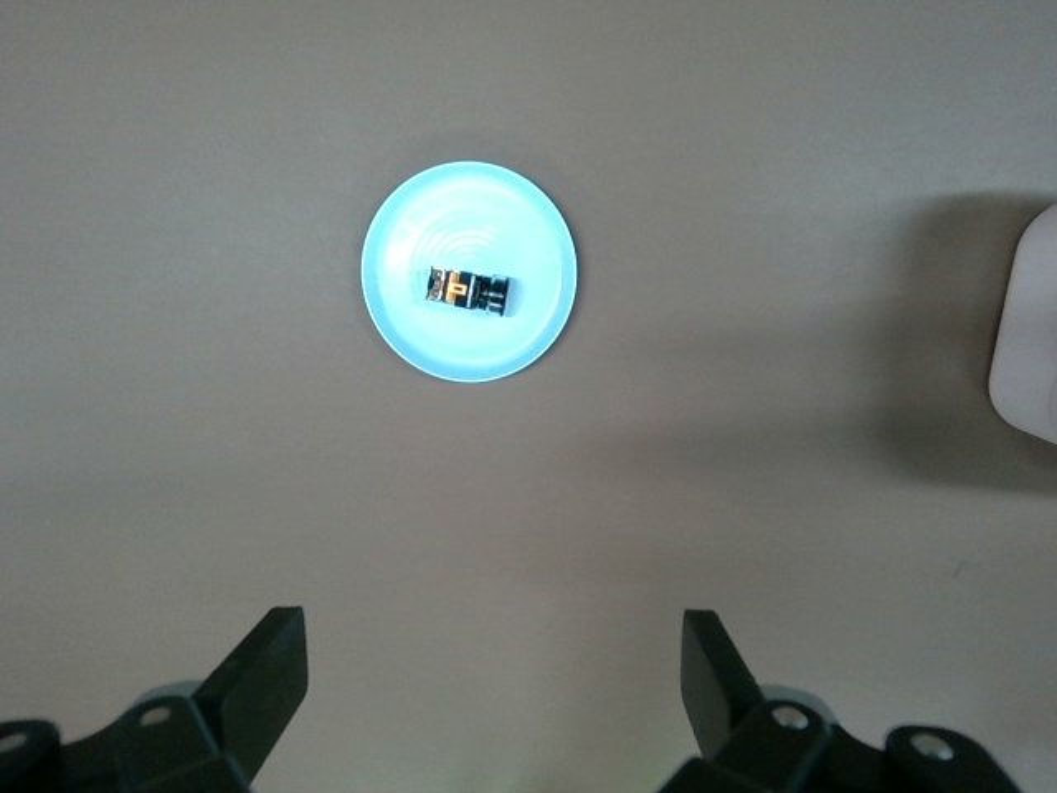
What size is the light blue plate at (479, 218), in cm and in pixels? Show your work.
Real size ≈ 18.6 cm
Edge pixels: (469, 162), (469, 382)
Size in the image = 382 - 162 = 220 px
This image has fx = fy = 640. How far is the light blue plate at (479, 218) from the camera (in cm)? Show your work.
Distance = focal length * real size / size in the image = 640 * 18.6 / 220 = 54.1 cm
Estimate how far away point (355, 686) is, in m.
0.645
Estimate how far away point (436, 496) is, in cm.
60.3
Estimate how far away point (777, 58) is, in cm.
52.1
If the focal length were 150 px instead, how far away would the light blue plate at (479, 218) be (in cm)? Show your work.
Distance = focal length * real size / size in the image = 150 * 18.6 / 220 = 12.7 cm
